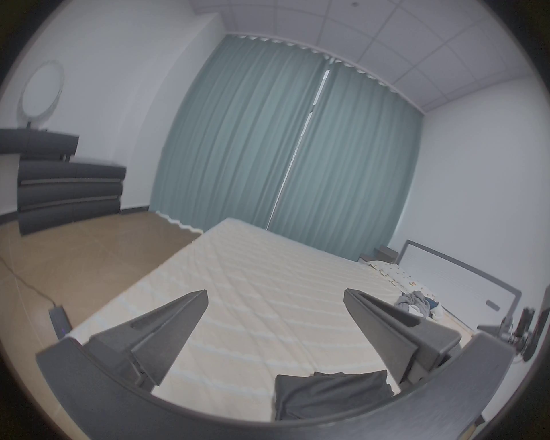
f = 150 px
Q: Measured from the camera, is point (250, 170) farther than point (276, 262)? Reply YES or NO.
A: YES
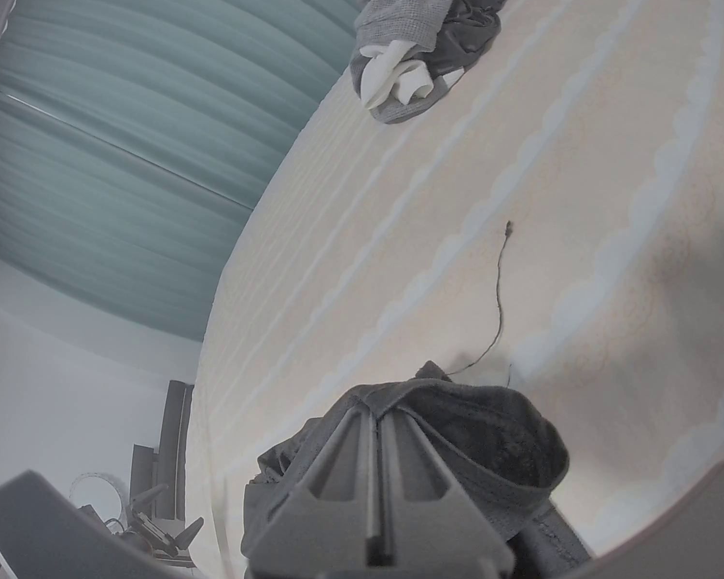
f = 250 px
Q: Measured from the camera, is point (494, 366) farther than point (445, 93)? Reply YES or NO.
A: NO
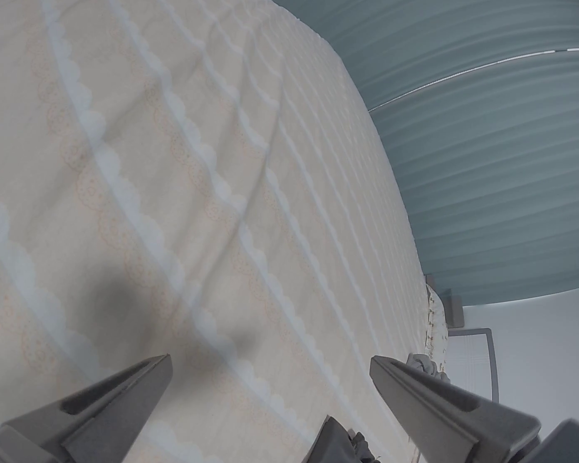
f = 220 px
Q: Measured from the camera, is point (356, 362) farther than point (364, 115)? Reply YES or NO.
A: NO
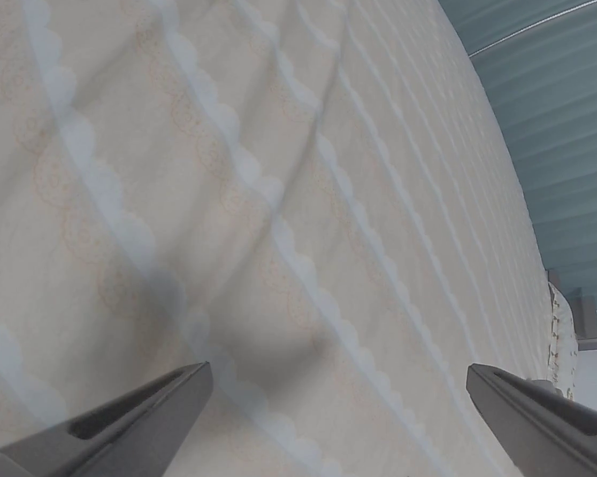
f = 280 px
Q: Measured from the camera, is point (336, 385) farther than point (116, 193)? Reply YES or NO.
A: YES
